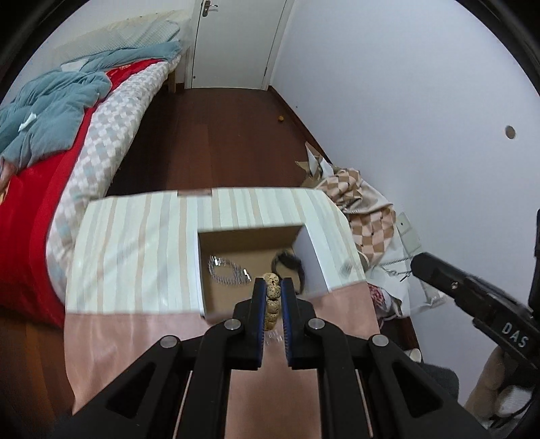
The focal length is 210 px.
camera-to-pixel (224, 152) distance: 117 cm
range to the striped cloth at pixel (135, 253): 29 cm
pixel (212, 135) z distance from camera: 124 cm
Euclidean pixel (224, 152)–the striped cloth at pixel (135, 253): 101 cm
deeper object, pixel (271, 64) vs pixel (184, 62): pixel (271, 64)
pixel (187, 64) or pixel (303, 325) in front: pixel (303, 325)
